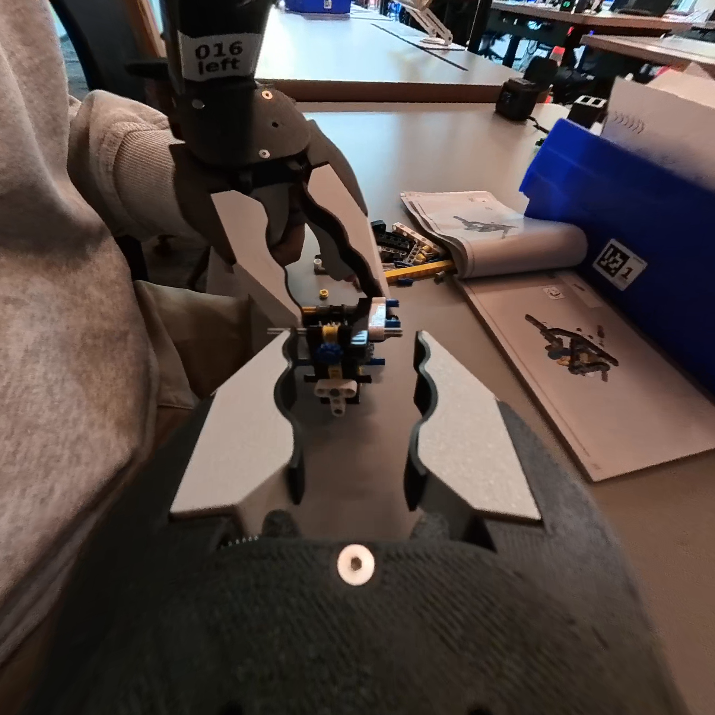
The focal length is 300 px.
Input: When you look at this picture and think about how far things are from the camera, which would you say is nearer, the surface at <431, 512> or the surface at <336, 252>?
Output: The surface at <431, 512>
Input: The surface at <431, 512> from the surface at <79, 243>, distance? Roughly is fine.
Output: Around 28 cm
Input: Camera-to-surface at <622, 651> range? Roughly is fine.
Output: Around 4 cm
